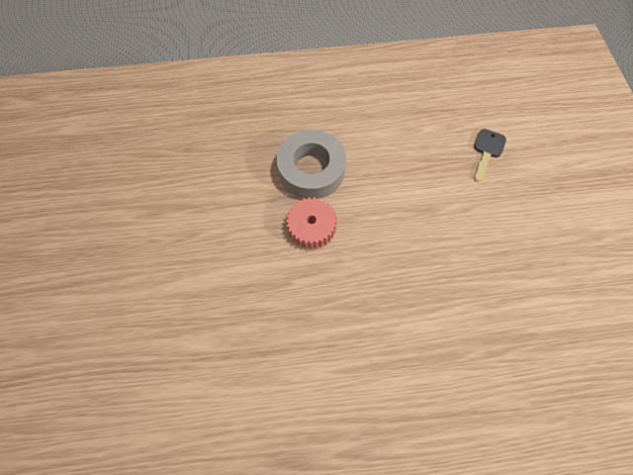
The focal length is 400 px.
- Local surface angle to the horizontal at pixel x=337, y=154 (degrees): 0
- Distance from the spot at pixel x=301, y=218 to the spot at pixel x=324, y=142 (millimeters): 75
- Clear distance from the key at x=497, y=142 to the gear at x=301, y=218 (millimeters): 133
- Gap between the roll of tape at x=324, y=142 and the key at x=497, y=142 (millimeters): 117
